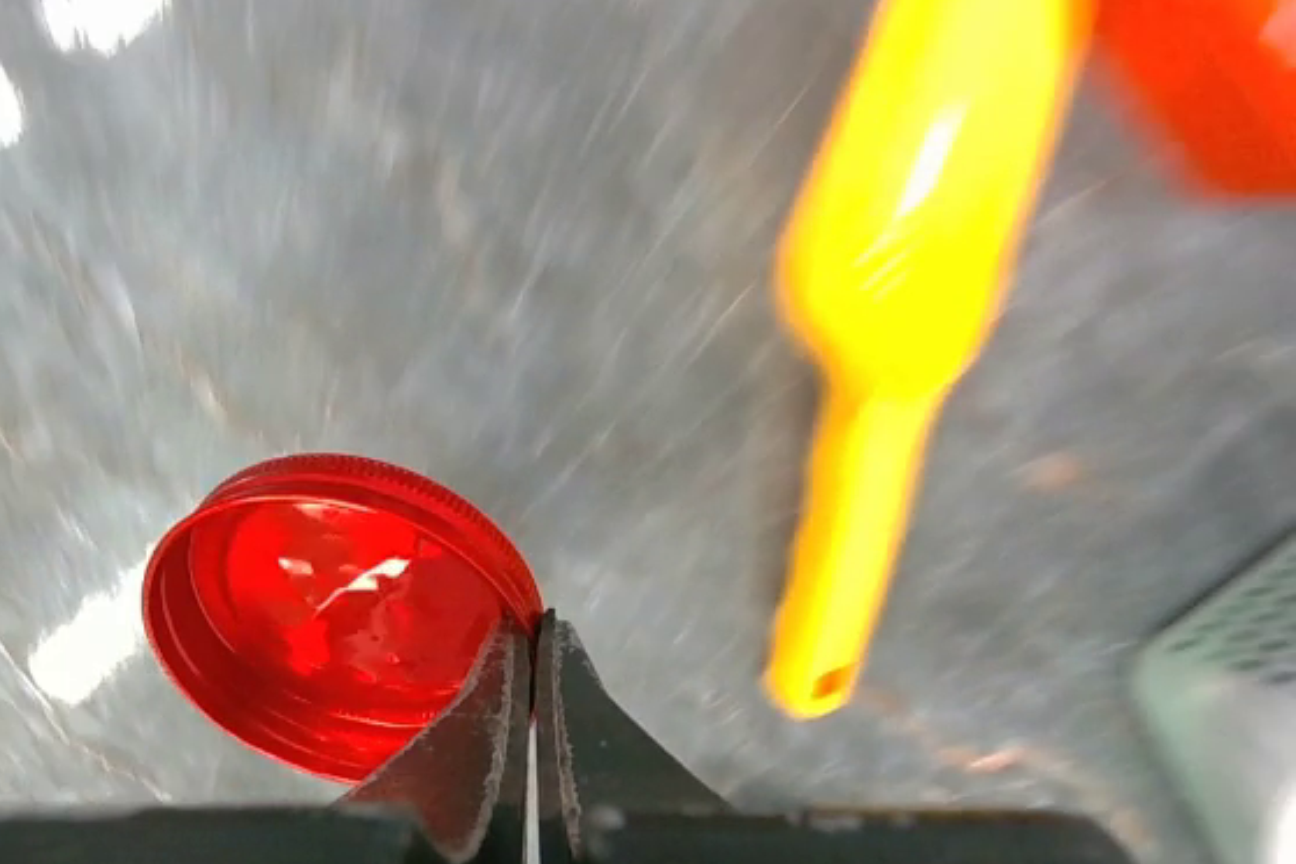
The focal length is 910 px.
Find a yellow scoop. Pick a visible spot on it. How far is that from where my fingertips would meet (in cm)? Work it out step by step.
Where the fingertips would meet: pixel (536, 642), depth: about 14.9 cm
Yellow scoop: pixel (911, 210), depth: about 22.5 cm
Ahead = object depth - fingertip depth = 22.5 - 14.9 = 7.6 cm
Right of the fingertips: about 9.2 cm
Down from the fingertips: about -9.7 cm
Distance = sqrt(ahead^2 + right^2 + down^2) = sqrt(7.6^2 + 9.2^2 + (-9.7)^2) = 15.4 cm
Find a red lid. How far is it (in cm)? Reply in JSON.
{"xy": [328, 595], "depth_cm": 15.4}
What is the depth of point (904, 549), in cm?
30.8
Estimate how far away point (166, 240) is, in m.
0.239
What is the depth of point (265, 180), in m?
0.239
